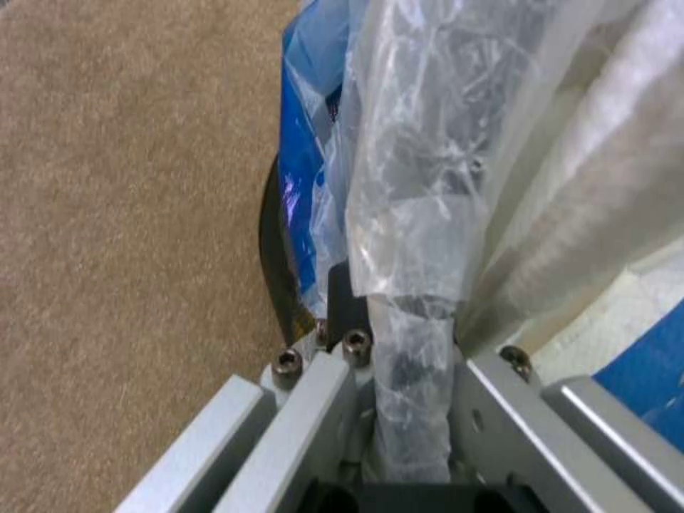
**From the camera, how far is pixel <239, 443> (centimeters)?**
7.4 cm.

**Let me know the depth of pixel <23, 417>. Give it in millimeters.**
264 mm.

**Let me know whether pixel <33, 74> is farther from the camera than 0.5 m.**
No.

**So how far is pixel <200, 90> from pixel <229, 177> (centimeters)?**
8.1 cm.

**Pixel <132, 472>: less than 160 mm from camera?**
No.

